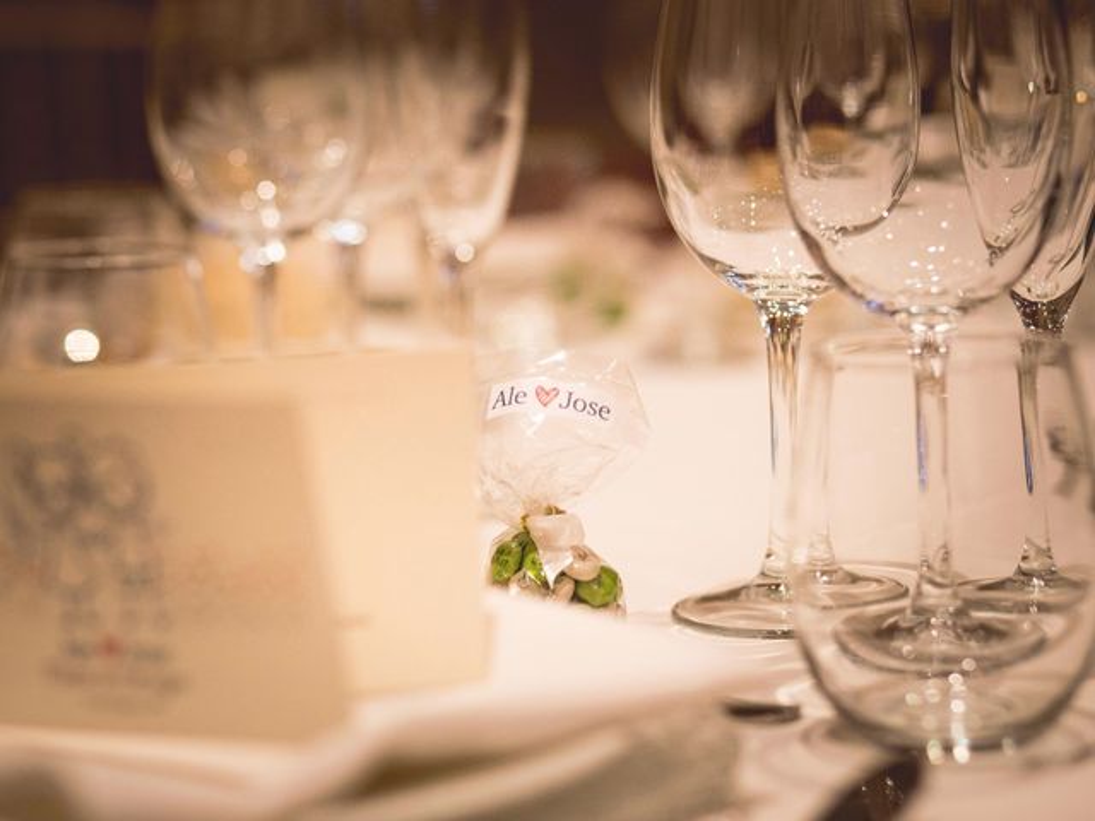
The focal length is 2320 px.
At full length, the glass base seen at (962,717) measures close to 73 mm.
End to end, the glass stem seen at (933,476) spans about 90 mm.
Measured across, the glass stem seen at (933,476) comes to 9 mm.
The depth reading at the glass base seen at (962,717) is 691 mm.
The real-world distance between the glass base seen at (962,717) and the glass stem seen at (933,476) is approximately 77 mm.
